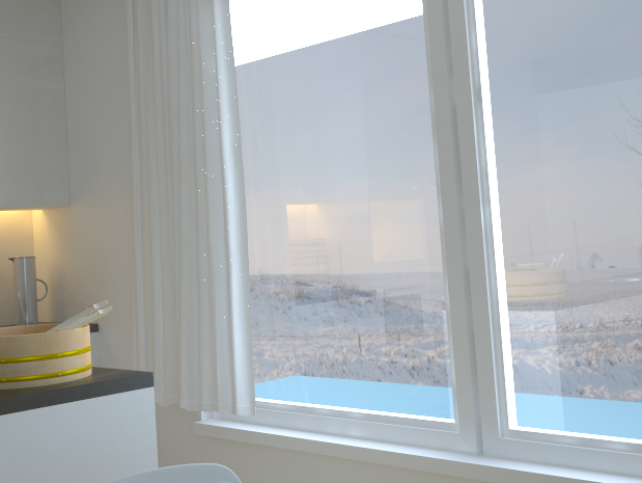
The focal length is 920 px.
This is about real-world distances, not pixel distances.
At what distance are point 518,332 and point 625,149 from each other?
69 cm

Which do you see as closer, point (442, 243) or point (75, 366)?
point (75, 366)

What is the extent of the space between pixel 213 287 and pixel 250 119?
2.38 ft

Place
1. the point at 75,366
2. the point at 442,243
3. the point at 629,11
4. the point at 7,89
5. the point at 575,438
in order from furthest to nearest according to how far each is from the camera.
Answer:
the point at 7,89, the point at 442,243, the point at 575,438, the point at 629,11, the point at 75,366

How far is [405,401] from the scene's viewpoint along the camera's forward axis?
3.39 meters

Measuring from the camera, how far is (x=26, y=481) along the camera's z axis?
226cm

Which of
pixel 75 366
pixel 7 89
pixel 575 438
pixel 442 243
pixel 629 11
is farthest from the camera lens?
pixel 7 89

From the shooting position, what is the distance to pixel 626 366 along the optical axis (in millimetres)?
2831

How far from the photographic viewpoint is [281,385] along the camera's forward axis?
12.5 feet

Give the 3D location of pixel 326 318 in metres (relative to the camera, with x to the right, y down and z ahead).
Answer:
(0.02, 0.30, 3.63)

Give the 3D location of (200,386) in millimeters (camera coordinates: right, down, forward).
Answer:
(-498, 598, 3808)

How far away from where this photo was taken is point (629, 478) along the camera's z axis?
2.78 metres

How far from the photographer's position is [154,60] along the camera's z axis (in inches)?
159

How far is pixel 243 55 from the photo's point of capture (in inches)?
153

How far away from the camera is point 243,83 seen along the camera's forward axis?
3.89 metres

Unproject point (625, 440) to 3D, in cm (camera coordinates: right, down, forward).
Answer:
(90, 59, 285)

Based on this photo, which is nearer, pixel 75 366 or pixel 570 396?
pixel 75 366

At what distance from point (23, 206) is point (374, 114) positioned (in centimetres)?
200

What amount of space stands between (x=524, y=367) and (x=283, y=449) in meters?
1.10

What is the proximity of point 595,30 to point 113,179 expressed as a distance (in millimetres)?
2448

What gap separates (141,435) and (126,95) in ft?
7.26

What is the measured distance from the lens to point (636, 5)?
275cm
